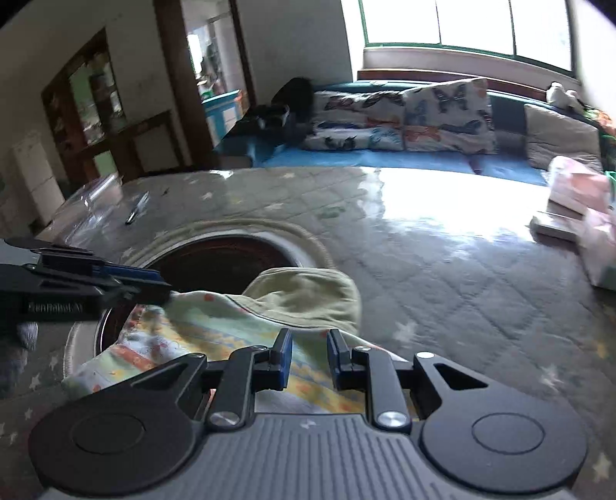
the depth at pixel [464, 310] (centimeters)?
Looks like 21.1cm.

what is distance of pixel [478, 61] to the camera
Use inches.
That's 64.3in.

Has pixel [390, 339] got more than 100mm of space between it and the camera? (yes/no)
Yes

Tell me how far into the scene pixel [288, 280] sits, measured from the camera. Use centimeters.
Looks like 23.8cm.

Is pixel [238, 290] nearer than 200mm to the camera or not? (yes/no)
No

